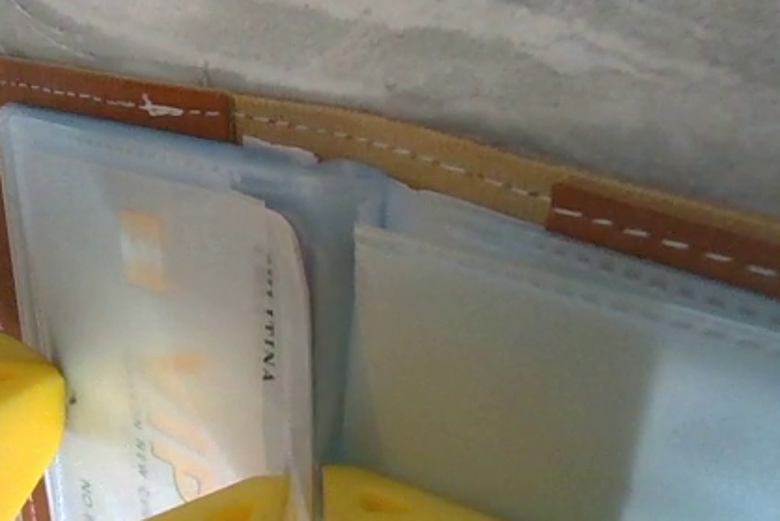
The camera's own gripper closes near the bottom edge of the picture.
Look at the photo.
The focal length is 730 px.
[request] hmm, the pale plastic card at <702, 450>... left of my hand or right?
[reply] right
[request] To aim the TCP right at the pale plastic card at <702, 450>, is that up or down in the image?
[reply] up
